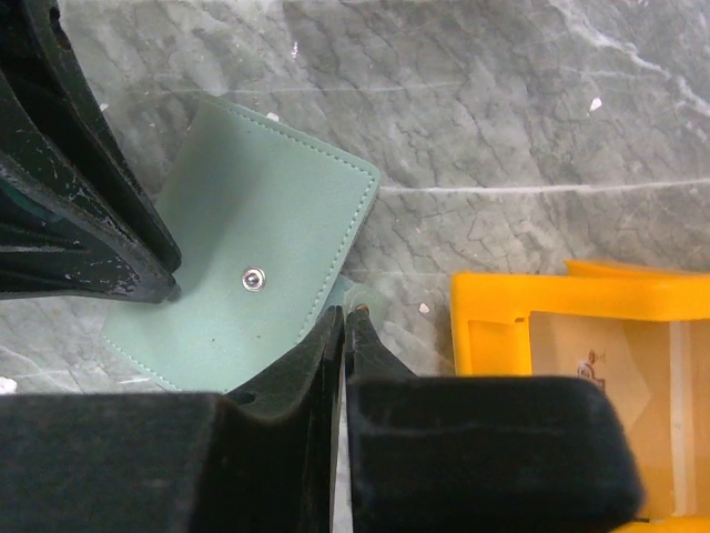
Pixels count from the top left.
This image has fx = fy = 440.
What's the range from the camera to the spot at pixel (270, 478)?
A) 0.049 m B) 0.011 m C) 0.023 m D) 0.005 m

A

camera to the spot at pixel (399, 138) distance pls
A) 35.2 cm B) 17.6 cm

B

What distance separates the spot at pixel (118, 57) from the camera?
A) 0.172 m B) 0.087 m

A

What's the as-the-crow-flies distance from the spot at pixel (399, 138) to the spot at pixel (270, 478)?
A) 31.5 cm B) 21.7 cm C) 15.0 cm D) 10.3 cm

C

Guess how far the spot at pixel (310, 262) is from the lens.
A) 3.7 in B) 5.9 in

B

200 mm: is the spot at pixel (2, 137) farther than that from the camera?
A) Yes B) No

B

